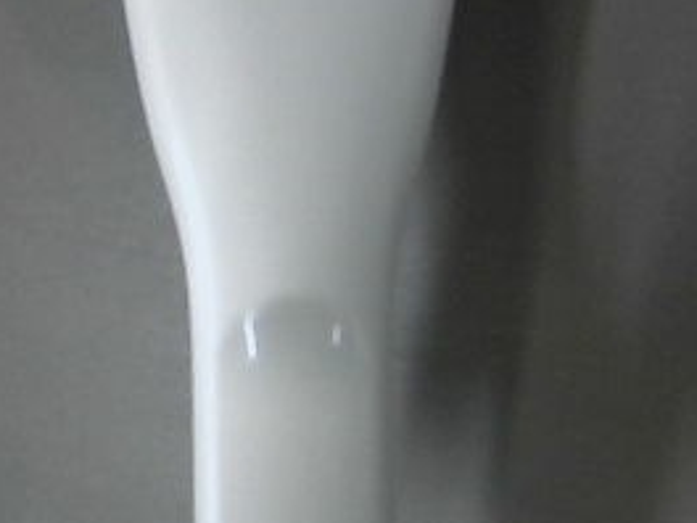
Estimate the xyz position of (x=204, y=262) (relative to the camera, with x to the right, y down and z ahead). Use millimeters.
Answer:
(-17, 0, 141)

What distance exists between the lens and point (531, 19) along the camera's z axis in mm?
181

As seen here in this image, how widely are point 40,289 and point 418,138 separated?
89 mm

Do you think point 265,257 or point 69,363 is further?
point 69,363

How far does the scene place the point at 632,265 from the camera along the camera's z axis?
7.37 inches

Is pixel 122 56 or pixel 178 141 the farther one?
pixel 122 56

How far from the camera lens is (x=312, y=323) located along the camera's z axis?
0.452 ft

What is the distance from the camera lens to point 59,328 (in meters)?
0.208

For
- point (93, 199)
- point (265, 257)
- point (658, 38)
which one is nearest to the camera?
point (265, 257)

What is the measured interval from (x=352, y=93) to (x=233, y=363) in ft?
0.109

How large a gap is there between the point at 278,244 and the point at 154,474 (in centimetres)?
8.8

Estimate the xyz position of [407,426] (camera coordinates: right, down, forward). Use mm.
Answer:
(10, 27, 201)

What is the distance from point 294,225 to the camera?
138 mm

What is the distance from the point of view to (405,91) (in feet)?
0.464

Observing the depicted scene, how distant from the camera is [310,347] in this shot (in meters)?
0.137

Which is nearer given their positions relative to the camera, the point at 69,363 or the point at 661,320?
the point at 661,320

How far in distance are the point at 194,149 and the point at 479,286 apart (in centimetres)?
6.8

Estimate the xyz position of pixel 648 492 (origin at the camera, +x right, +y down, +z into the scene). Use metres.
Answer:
(0.046, 0.036, 0.196)

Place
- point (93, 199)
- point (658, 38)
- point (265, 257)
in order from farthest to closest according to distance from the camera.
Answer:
point (93, 199) → point (658, 38) → point (265, 257)

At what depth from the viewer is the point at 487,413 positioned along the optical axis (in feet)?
0.649

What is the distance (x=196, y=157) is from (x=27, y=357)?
8.7 centimetres

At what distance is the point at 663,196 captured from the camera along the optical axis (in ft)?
0.603

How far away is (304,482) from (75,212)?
84 mm
